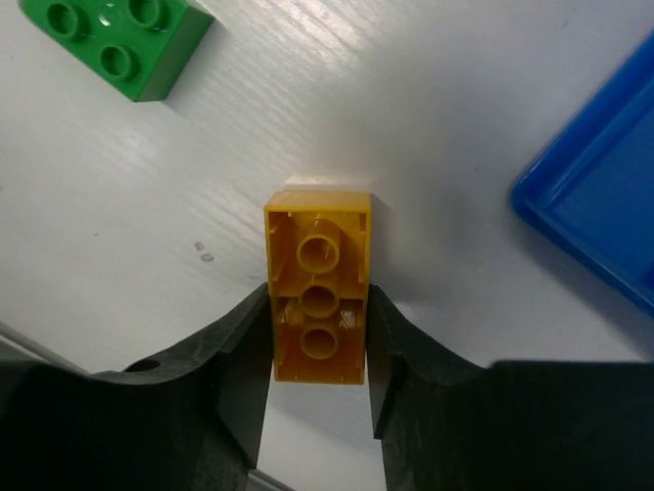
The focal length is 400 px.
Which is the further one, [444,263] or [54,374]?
[444,263]

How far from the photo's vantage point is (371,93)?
125 mm

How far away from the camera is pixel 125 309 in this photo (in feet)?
0.53

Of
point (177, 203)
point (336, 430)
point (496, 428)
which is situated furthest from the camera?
point (336, 430)

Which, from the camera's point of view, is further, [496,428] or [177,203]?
[177,203]

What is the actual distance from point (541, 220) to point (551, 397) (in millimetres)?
104

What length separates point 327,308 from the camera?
128mm

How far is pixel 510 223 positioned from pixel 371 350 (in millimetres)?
65

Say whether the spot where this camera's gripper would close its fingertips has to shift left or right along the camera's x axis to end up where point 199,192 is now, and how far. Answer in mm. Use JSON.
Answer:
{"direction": "left", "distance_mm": 42}

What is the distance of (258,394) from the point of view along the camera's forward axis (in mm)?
112

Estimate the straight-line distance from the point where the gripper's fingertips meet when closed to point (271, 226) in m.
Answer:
0.04

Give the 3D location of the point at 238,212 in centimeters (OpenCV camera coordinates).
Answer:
(-3.5, -1.1, 14.3)

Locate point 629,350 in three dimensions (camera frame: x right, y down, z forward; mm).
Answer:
(112, 41, 151)

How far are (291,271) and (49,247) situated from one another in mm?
100

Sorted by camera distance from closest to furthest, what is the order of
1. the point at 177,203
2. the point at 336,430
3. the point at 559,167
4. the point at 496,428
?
the point at 496,428 < the point at 559,167 < the point at 177,203 < the point at 336,430

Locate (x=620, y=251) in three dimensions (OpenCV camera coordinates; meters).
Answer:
(0.088, 0.003, 0.122)

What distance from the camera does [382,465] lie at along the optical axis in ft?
0.30

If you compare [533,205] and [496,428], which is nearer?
[496,428]

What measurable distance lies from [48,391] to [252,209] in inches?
4.29

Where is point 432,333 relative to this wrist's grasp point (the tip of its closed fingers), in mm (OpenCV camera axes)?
(43, 16, 6)

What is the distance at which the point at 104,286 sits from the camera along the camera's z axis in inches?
6.25

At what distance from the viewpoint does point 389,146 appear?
0.13 metres

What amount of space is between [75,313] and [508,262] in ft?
0.57

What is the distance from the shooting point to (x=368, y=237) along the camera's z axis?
11.9cm

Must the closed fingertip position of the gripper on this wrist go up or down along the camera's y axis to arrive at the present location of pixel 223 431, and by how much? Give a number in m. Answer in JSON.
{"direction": "down", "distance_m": 0.018}

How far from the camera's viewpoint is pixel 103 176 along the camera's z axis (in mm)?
142

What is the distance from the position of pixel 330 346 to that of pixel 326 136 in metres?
0.07
